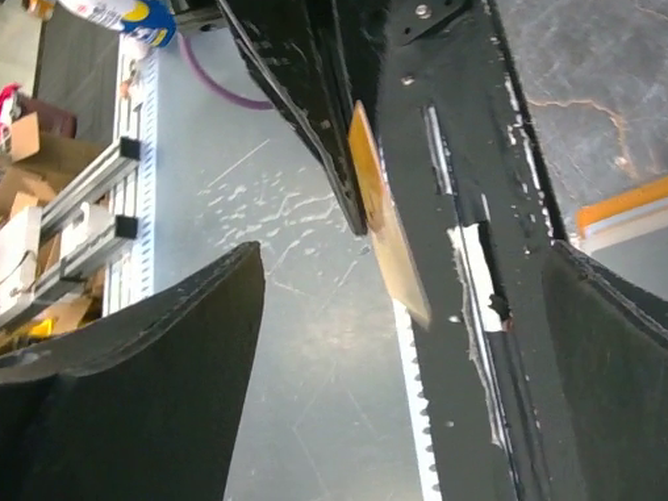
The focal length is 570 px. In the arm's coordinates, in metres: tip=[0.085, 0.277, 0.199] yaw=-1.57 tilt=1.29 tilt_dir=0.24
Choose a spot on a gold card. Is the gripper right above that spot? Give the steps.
Gold card: at (381, 218)
Where the gripper would land: (644, 308)
Gap right in the picture ≈ -0.030 m
Gap up in the picture ≈ 0.019 m
Picture right, in the arm's axes = (cos(yaw), sin(yaw)) = (cos(-1.57), sin(-1.57)) = (0.001, -1.000)
Picture up, in the arm's axes = (-sin(yaw), cos(yaw)) = (1.000, 0.001)
Move = gap right × picture right + gap up × picture up = -0.030 × (0.001, -1.000) + 0.019 × (1.000, 0.001) = (0.019, 0.030) m
Target = tip + move = (0.085, 0.277) + (0.019, 0.030) = (0.104, 0.307) m
Length of the move = √(0.019² + 0.030²) = 0.036 m
Lined up (within 0.02 m)? 0.036 ≥ 0.02, so no
